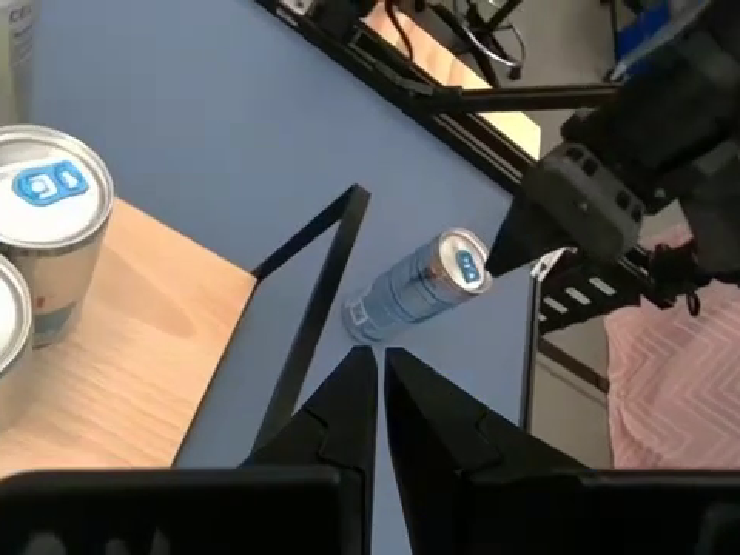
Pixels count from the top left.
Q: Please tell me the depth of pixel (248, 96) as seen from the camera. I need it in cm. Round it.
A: Its depth is about 52 cm.
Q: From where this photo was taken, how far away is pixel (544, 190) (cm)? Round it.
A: 27 cm or so.
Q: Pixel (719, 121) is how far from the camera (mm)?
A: Roughly 252 mm.
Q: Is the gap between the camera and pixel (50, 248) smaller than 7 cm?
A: No
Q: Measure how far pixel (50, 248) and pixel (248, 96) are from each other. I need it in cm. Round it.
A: Around 39 cm.
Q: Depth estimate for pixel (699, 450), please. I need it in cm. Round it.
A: It's 183 cm away.
